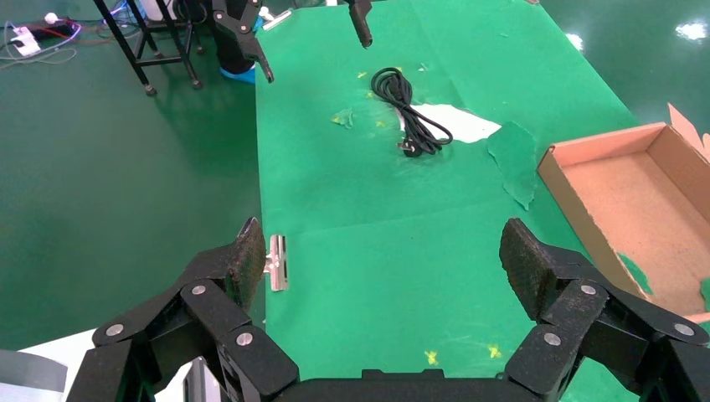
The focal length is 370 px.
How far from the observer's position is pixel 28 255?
50.97 inches

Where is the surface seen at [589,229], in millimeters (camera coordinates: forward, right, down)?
(437, 279, 29)

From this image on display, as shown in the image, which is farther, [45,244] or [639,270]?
[45,244]

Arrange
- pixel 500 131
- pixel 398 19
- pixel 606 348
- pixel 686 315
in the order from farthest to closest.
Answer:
1. pixel 398 19
2. pixel 500 131
3. pixel 686 315
4. pixel 606 348

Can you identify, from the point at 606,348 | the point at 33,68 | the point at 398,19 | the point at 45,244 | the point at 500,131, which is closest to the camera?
the point at 606,348

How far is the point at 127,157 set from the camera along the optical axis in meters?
1.525

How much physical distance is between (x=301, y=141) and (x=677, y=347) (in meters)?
0.526

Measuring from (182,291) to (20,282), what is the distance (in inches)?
63.38

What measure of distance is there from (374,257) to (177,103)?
159.6 cm

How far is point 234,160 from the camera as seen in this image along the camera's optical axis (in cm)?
150.1

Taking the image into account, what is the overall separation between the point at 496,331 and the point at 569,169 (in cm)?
26.5

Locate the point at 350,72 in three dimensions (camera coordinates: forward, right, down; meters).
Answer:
(0.653, -0.013, -0.237)

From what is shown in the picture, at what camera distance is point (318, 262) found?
45.7 cm

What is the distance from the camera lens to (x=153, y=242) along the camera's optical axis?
4.302 ft

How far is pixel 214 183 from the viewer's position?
4.729 feet

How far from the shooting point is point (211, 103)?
1.686 m

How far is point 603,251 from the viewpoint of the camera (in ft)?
1.385

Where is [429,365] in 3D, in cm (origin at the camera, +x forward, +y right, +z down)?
(38.8, 7.6, 17.1)

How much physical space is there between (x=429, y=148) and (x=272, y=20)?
1.539ft

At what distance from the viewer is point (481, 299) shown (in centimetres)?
42.3

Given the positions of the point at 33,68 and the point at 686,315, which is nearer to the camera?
the point at 686,315

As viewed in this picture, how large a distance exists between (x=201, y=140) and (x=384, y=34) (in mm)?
1120
